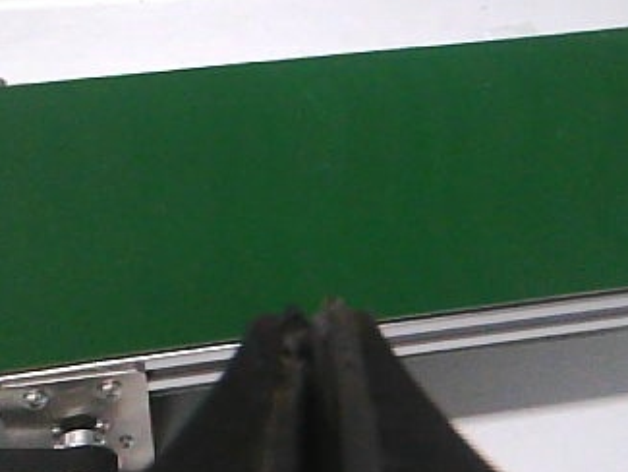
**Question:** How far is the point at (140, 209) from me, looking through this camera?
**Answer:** 36.6 centimetres

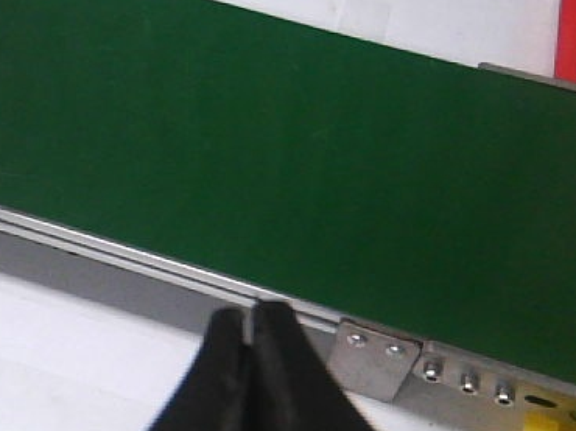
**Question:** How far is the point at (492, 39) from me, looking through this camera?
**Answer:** 48.7 centimetres

